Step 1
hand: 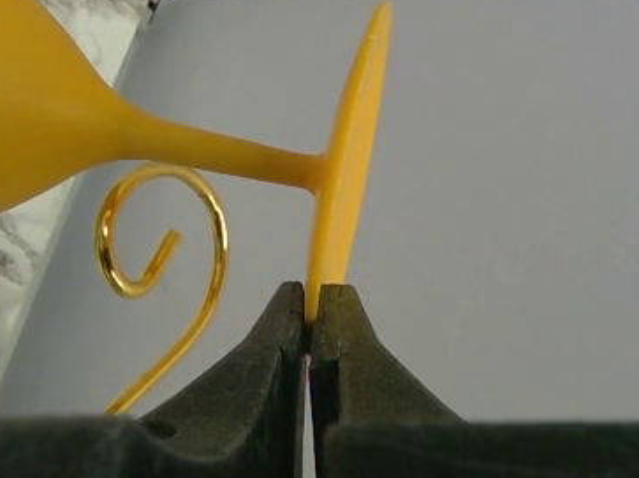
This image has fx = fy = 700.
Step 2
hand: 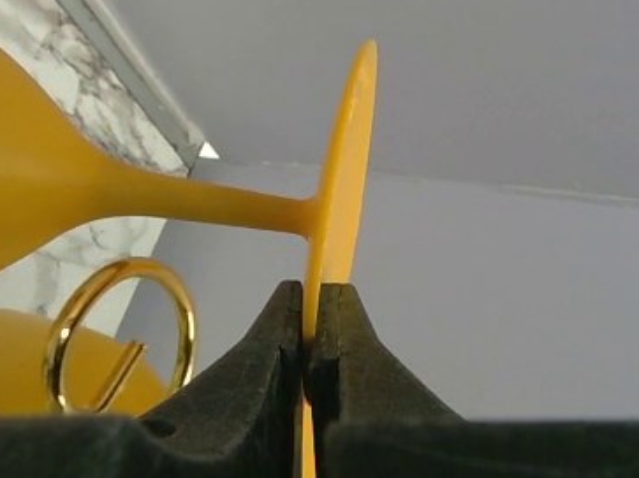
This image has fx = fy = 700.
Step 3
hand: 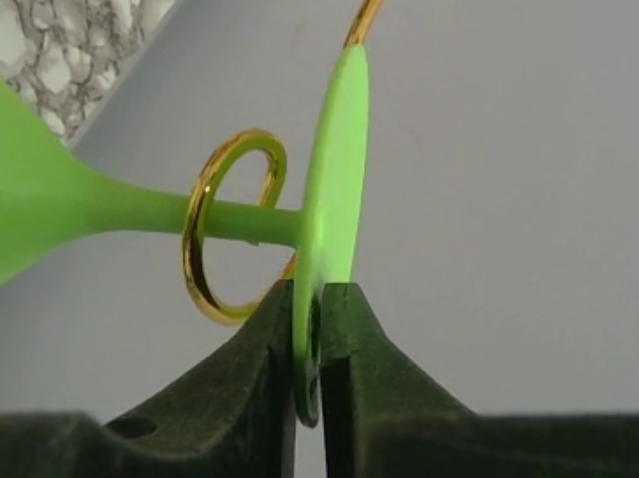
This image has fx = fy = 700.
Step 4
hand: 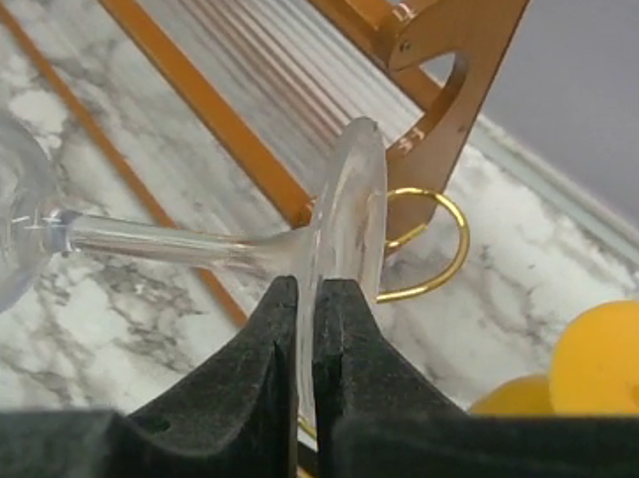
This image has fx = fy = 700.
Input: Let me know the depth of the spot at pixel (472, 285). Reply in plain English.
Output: Maybe 57.8 centimeters.
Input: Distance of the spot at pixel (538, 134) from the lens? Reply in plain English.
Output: It's roughly 63.5 centimeters from the lens.
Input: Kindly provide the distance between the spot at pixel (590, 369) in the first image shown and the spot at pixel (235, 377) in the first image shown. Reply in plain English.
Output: It comes to 33.3 centimeters.
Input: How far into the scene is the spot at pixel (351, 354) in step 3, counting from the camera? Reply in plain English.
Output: Estimated at 10.0 centimeters.
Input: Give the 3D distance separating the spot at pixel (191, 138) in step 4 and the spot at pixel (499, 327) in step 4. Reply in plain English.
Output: About 31.4 centimeters, straight-line.
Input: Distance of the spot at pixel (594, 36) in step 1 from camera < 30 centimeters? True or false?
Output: False.
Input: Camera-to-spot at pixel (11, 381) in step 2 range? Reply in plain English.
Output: Close to 27.7 centimeters.
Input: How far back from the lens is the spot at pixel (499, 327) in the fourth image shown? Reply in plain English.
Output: Somewhere near 56.3 centimeters.
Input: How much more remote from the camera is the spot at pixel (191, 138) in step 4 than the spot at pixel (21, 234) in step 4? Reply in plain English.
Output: Around 45.5 centimeters, I think.
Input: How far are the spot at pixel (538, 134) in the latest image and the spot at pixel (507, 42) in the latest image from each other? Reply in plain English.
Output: 26.5 centimeters or so.
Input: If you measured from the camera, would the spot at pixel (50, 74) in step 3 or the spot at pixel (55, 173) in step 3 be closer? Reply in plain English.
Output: The spot at pixel (55, 173) in step 3 is in front.
